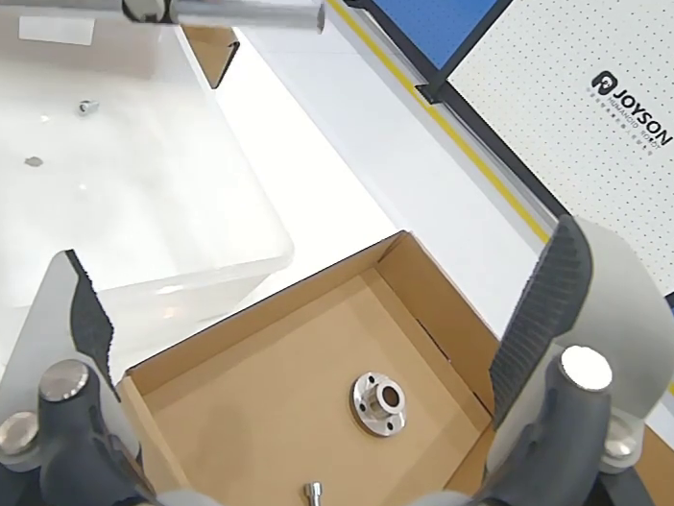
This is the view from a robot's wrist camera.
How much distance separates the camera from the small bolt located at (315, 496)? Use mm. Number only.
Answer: 312
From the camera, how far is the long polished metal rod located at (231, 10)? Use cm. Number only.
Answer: 26.1
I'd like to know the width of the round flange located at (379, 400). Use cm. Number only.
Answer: 4.5
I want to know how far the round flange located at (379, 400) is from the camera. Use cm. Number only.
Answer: 37.3
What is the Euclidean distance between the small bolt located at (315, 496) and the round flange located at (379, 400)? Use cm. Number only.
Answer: 8.7
